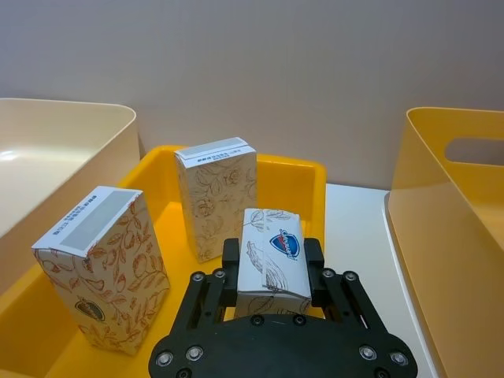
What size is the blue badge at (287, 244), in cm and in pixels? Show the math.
Real size ≈ 1.5 cm
Opposite edges: (275, 235), (298, 252)
Size in pixels = sqrt((298 - 275)^2 + (252 - 235)^2) = 29 px
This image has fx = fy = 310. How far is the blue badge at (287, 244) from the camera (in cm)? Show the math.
Distance = focal length * real size / size in pixels = 310 * 1.5 / 29 = 16.0 cm
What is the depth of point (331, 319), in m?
0.141
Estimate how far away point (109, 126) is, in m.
0.416
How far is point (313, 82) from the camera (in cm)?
34.5
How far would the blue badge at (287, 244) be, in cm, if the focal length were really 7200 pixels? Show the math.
Distance = focal length * real size / size in pixels = 7200 * 1.5 / 29 = 372.4 cm
